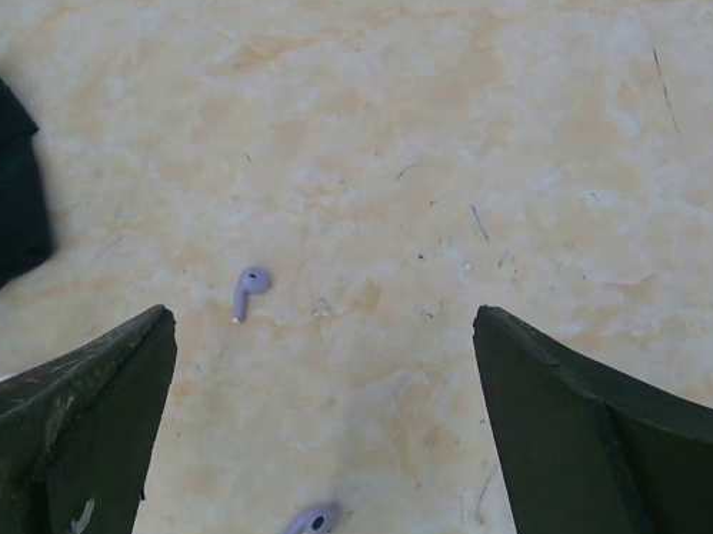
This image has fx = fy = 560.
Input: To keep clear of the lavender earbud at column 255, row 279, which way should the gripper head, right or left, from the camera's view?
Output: right
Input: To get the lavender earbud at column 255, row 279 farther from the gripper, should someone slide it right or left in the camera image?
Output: left
